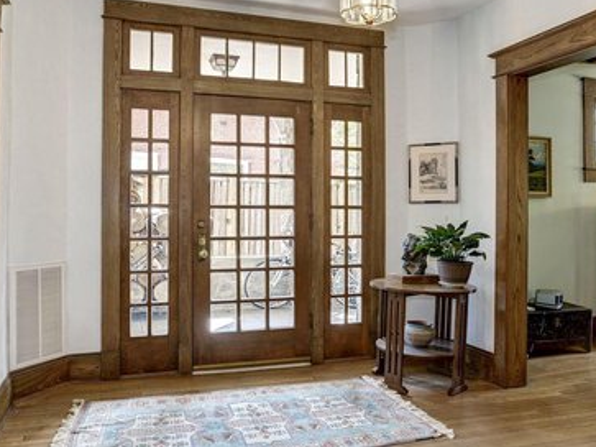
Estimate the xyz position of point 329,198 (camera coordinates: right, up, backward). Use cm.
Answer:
(26, 22, -450)

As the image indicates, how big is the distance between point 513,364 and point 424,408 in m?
0.88

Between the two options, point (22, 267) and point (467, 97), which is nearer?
point (22, 267)

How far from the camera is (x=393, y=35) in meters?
4.65

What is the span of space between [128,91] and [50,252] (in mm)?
1314

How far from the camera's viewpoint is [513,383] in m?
3.92

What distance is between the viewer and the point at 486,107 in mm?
4150

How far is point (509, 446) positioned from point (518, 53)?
2610 mm

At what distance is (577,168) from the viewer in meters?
5.46

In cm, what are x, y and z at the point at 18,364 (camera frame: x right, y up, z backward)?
(-185, -93, -360)

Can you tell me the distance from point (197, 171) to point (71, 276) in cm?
121

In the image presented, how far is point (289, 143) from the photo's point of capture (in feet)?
14.5

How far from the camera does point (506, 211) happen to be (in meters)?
3.92

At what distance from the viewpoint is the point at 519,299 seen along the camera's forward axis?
155 inches

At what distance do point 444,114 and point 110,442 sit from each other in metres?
3.51

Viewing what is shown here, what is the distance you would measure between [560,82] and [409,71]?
185 cm

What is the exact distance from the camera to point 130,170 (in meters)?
4.06

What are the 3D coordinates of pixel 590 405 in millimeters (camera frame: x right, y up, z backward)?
(1951, -1206, -3591)

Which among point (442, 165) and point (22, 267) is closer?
point (22, 267)

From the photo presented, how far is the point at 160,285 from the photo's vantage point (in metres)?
4.15

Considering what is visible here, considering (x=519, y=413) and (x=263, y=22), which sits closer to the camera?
(x=519, y=413)
